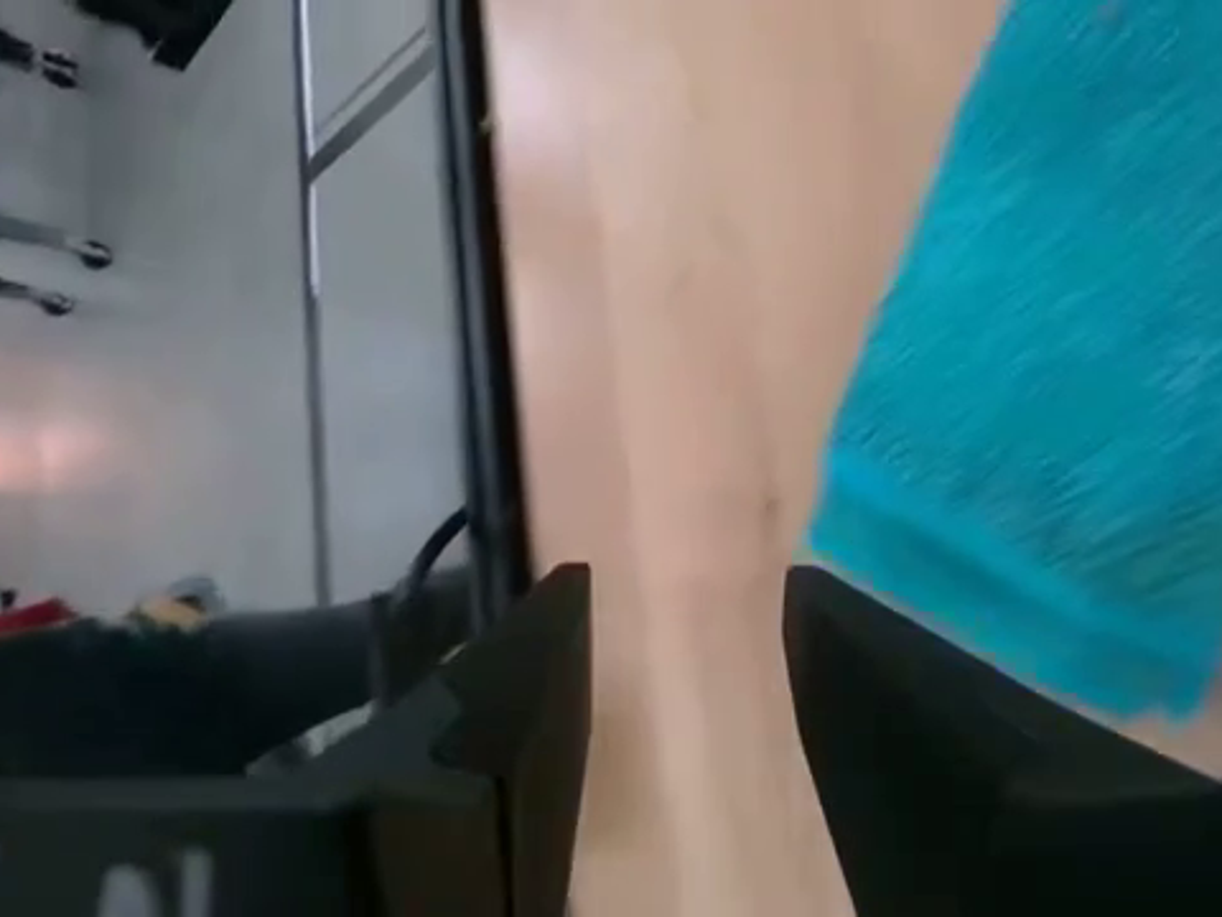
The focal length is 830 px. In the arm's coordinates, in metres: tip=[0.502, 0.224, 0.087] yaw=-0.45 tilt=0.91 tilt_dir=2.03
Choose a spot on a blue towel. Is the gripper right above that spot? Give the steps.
Blue towel: at (1151, 306)
Spot straight below the gripper: (946, 594)
Gap right in the image ≈ 0.038 m
Gap up in the image ≈ 0.048 m
Image right, in the arm's axes = (cos(yaw), sin(yaw)) = (cos(-0.45), sin(-0.45)) = (0.900, -0.435)
Image up, in the arm's axes = (-sin(yaw), cos(yaw)) = (0.435, 0.900)
Move = gap right × image right + gap up × image up = 0.038 × (0.900, -0.435) + 0.048 × (0.435, 0.900) = (0.055, 0.027) m
Goal = tip + move = (0.502, 0.224) + (0.055, 0.027) = (0.557, 0.251) m
Distance to move = √(0.055² + 0.027²) = 0.061 m
Lined up (within 0.02 m)? 0.061 ≥ 0.02, so no
